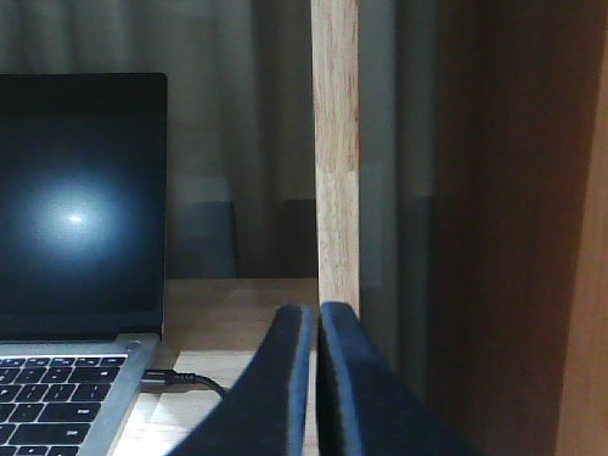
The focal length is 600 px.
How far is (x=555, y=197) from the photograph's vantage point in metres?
0.408

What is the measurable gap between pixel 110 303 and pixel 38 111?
0.547 feet

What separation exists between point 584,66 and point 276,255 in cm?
39.7

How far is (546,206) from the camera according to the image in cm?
42.6

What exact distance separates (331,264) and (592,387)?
157mm

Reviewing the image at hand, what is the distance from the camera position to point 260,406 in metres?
0.080

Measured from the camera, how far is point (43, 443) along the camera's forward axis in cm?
37.0

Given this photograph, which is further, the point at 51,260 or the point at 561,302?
the point at 51,260

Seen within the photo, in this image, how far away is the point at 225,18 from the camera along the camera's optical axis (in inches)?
24.38

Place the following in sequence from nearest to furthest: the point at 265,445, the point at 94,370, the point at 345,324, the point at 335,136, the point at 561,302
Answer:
1. the point at 265,445
2. the point at 345,324
3. the point at 335,136
4. the point at 561,302
5. the point at 94,370

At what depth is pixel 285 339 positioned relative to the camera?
99 mm

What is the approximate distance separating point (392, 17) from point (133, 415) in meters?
0.469

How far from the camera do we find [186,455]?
0.069 m

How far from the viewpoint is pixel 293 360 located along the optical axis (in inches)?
3.65

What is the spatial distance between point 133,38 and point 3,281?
283 millimetres

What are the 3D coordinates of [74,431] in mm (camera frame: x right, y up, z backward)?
(-140, -124, -378)

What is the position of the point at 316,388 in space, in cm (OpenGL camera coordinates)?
(0.2, -3.0, -11.5)

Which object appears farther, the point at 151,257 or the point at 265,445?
the point at 151,257

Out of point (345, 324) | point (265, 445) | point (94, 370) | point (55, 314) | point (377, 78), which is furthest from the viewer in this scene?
point (377, 78)

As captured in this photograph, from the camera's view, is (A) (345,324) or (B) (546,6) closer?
(A) (345,324)

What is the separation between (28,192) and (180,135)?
194mm

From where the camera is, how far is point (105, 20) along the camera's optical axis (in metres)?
0.619

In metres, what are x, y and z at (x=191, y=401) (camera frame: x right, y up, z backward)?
(-0.076, -0.118, -0.417)
